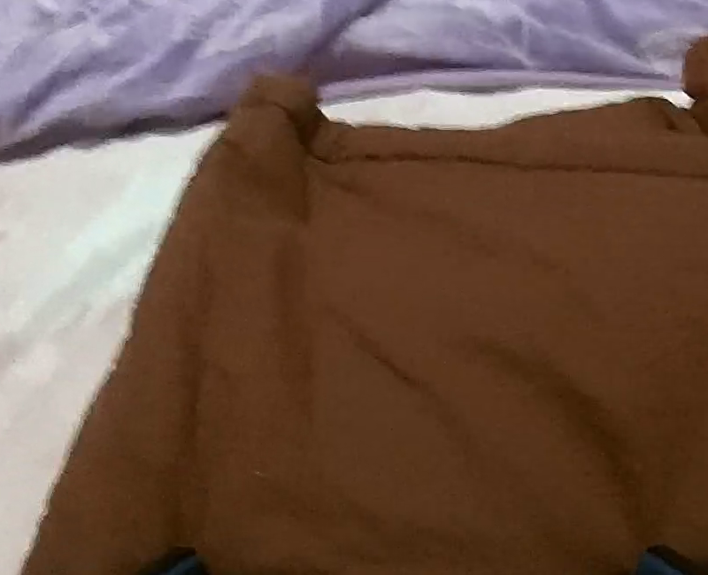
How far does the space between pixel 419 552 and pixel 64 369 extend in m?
0.191

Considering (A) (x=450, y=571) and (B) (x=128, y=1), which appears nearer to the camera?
(A) (x=450, y=571)

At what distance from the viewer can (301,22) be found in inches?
16.06

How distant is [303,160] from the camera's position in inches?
9.55

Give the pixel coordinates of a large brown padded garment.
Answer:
[584,370]

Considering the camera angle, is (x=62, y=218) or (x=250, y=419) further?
(x=62, y=218)

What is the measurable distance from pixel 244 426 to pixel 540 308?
8.2 cm

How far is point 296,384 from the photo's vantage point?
0.551ft

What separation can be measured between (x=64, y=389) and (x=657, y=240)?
0.227 metres

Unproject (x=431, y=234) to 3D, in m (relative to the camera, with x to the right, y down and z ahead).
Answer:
(0.024, -0.016, 0.204)

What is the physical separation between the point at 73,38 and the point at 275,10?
15.6 cm

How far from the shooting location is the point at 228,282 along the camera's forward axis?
0.624 feet

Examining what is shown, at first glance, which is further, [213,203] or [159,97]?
[159,97]

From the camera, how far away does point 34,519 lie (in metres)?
0.206

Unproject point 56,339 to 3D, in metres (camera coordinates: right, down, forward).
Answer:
(-0.135, 0.019, 0.278)

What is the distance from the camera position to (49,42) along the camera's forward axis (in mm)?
447

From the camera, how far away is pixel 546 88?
385 millimetres

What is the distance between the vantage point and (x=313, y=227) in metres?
0.219
